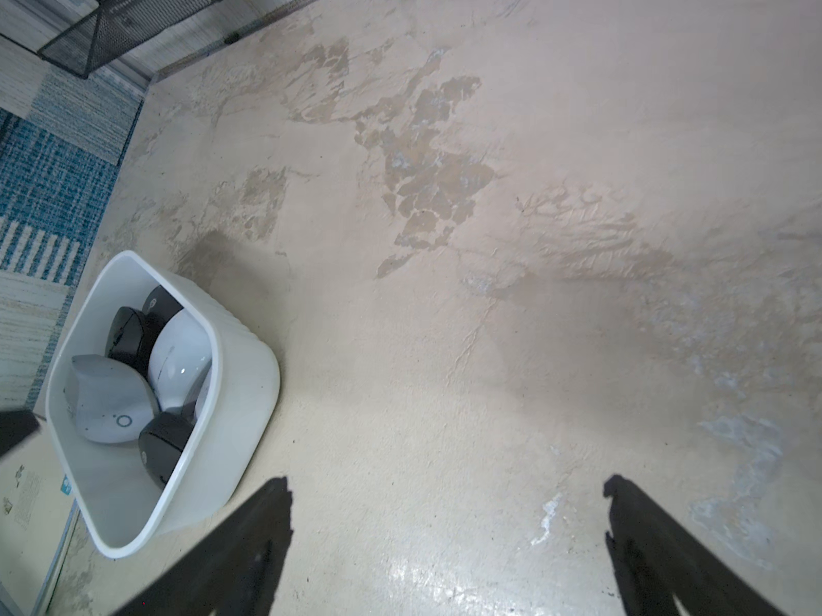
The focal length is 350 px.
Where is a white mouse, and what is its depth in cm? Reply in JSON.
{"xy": [110, 394], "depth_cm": 30.3}
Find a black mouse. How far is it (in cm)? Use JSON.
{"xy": [164, 435], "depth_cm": 28.4}
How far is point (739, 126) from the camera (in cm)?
19.9
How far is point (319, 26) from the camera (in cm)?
42.1
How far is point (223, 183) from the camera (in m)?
0.425
